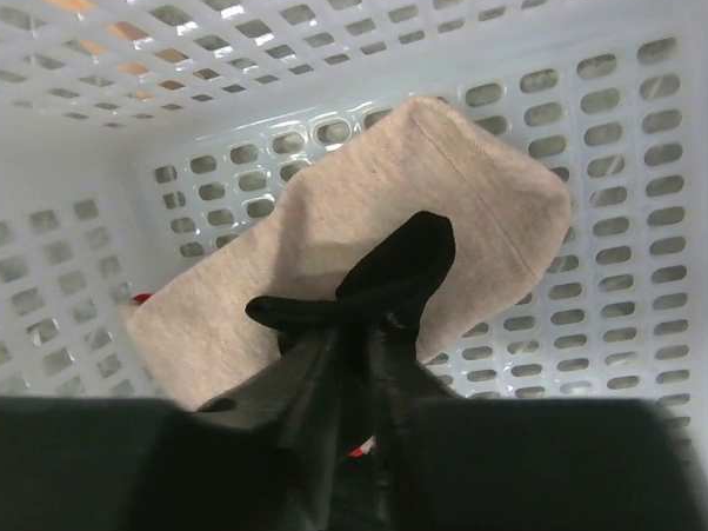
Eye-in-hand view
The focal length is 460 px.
nearer the camera? the beige sock at (327, 266) or the spot at (302, 59)
=> spot at (302, 59)
How far is the beige sock at (327, 266) from the black sock at (392, 278) (m)? Digits only.
=> 0.022
What is the distance between the camera and the black sock at (392, 278) (m)? Digits only.
=> 0.138
Work out whether the spot at (462, 334) or the spot at (271, 2) is the more distant one.
=> spot at (462, 334)
What is the distance between the spot at (462, 334) and the spot at (64, 55), measured point to point (m)? Digits only.
=> 0.137
The spot at (64, 55) or the spot at (92, 372), farther from camera?
=> spot at (92, 372)
What depth would a depth sensor at the camera report for the spot at (224, 359) (m)? Digits only.
=> 0.155
